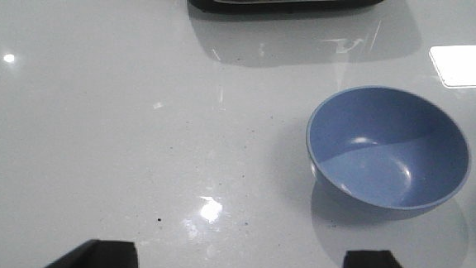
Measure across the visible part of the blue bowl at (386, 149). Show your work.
True size ≈ 13.1 cm
Edge pixels: (306, 129), (469, 167)
Size in the image = √((469 - 306)² + (167 - 129)²) = 167 px
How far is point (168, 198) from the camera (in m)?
0.375
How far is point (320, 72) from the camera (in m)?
0.471
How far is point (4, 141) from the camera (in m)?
0.415
